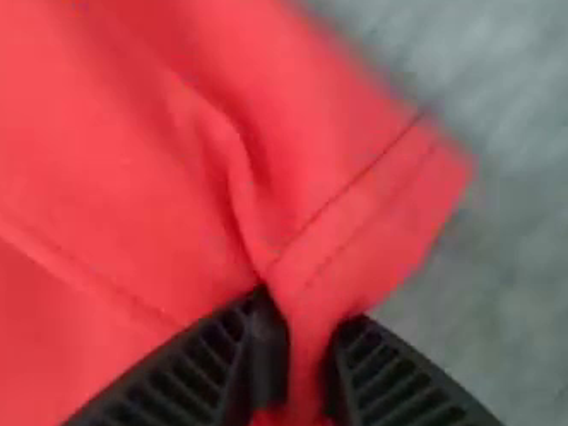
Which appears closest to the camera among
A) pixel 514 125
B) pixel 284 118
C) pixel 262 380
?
pixel 262 380

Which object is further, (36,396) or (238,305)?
(36,396)

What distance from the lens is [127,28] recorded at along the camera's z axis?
16.3 centimetres

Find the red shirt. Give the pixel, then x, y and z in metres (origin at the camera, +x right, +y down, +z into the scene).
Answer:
[60, 94], at (-0.045, -0.024, 0.161)

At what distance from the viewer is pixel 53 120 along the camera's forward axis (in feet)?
0.531

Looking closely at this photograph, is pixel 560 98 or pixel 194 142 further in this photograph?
pixel 560 98

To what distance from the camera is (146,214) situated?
6.43 inches

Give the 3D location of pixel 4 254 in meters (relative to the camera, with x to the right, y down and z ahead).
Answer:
(-0.058, 0.008, 0.167)

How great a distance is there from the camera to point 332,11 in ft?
0.589

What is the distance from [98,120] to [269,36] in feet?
0.128

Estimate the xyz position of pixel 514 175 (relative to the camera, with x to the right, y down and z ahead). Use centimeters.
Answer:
(5.8, -0.9, 19.1)

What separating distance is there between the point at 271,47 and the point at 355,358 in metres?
0.069

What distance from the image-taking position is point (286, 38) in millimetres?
158

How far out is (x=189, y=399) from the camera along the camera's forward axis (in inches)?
4.11

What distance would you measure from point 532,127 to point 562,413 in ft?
0.248

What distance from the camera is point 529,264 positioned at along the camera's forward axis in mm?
194

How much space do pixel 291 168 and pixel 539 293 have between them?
8.3 cm

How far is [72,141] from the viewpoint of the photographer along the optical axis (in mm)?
162
